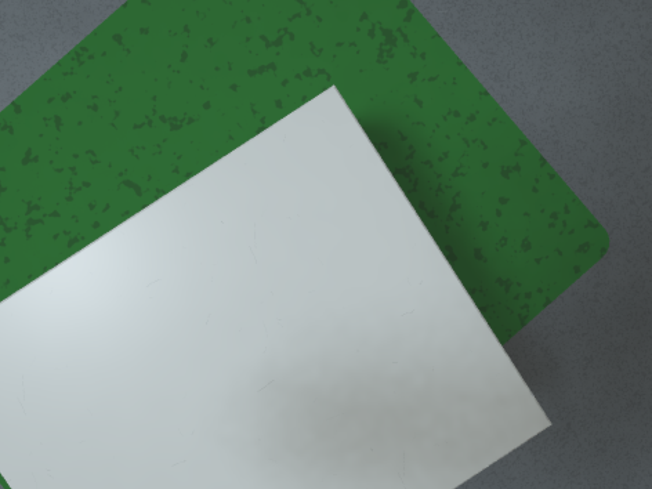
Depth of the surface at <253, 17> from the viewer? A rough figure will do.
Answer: 31 cm.
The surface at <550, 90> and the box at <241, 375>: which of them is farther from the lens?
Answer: The surface at <550, 90>.
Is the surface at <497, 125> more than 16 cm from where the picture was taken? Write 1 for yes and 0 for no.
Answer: 1
